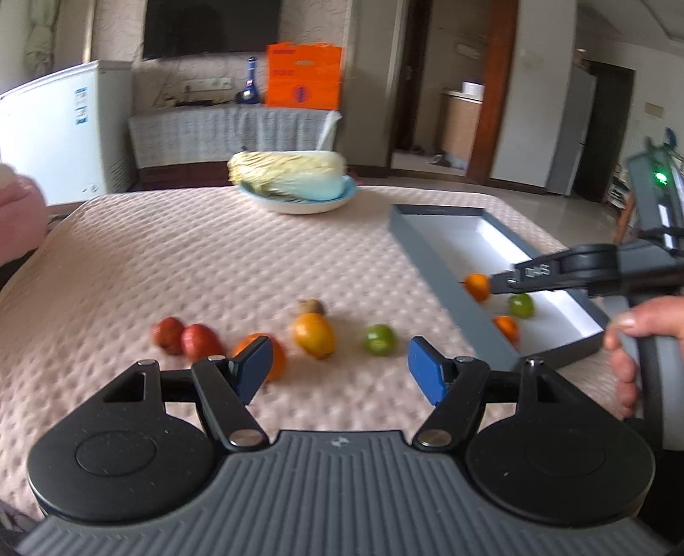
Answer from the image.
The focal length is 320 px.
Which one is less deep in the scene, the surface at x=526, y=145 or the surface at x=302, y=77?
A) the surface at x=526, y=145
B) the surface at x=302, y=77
B) the surface at x=302, y=77
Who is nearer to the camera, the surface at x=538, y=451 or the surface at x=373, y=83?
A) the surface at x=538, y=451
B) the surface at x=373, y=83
A) the surface at x=538, y=451
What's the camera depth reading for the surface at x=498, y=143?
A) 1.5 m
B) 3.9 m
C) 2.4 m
C) 2.4 m
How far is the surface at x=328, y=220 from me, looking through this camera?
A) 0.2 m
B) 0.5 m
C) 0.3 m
B) 0.5 m
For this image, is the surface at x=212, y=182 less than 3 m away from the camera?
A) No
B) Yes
B) Yes
